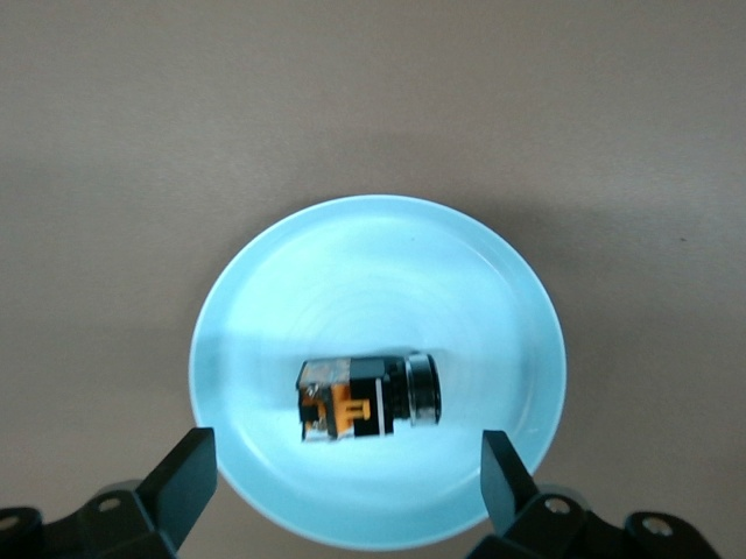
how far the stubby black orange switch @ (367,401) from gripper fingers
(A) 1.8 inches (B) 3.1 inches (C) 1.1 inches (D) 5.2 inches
A
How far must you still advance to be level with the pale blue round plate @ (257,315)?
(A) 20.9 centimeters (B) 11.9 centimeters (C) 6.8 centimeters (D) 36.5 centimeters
C
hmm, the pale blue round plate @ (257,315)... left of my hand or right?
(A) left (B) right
A
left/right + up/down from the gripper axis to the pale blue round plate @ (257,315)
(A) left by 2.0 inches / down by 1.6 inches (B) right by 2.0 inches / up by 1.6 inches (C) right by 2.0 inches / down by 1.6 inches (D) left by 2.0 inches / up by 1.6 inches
D
